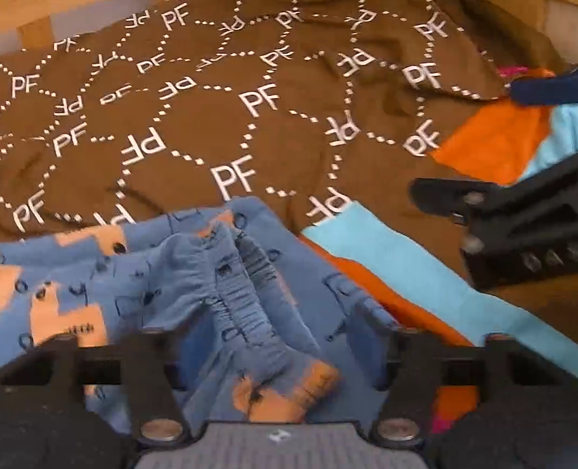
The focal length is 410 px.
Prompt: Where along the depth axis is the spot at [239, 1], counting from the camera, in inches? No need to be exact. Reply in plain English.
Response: From where the picture was taken, the spot at [239, 1] is about 16 inches away.

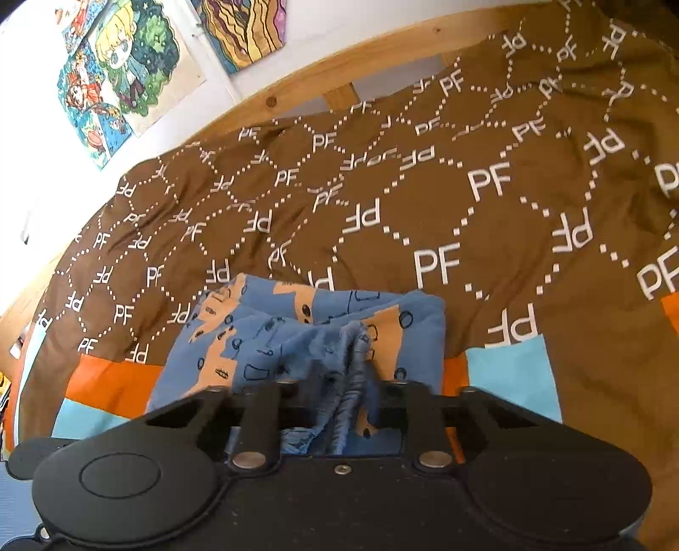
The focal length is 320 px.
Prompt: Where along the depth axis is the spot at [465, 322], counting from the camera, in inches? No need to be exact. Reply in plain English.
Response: From where the picture was taken, the spot at [465, 322] is about 7 inches away.

